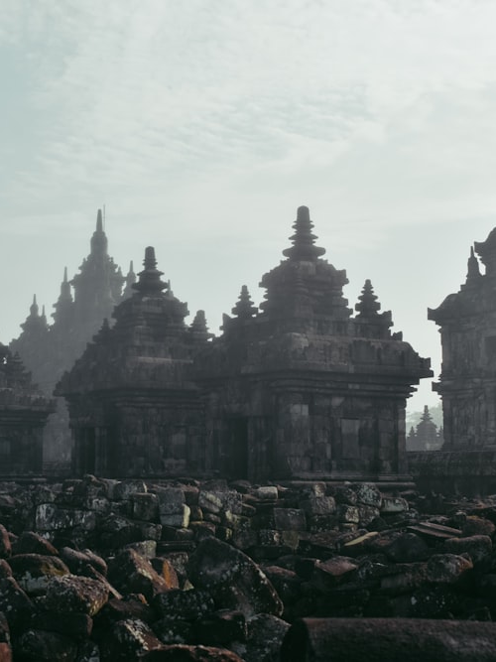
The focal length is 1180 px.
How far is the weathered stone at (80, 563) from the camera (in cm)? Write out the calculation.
Edges: (61, 559), (107, 566)
Actual size ≈ 37.2 cm
Size in pixels = sqrt((107 - 61)^2 + (566 - 559)^2) = 47 px
Distance = focal length * actual size / size in pixels = 1180 * 37.2 / 47 = 934.0 cm
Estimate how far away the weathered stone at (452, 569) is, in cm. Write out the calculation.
Edges: (425, 567), (472, 567)
Actual size ≈ 34.8 cm
Size in pixels = 472 - 425 = 47 px
Distance = focal length * actual size / size in pixels = 1180 * 34.8 / 47 = 873.7 cm
